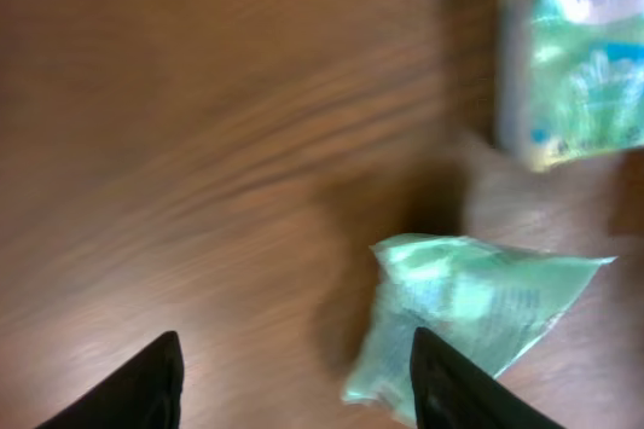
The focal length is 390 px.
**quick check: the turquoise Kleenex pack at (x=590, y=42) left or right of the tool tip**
right

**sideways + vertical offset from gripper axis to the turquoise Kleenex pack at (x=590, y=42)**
right 10.1 centimetres, then up 6.6 centimetres

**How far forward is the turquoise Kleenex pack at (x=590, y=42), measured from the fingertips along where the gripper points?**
7.6 centimetres

